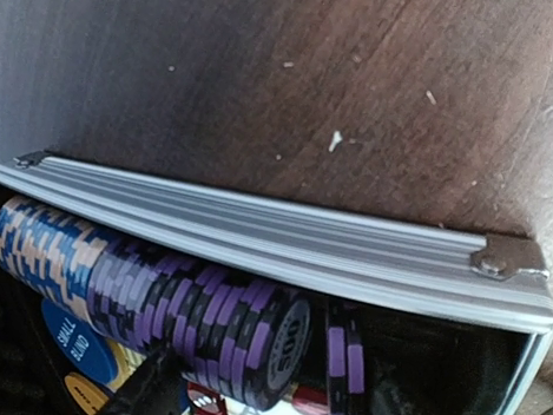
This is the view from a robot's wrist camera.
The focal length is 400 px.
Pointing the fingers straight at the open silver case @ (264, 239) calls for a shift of 0.1 cm left and 3.2 cm up.
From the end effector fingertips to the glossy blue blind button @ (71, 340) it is 10.8 cm.
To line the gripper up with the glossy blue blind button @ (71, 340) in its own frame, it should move 8.7 cm left and 4.8 cm down.
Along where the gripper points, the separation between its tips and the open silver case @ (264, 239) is 1.3 cm.
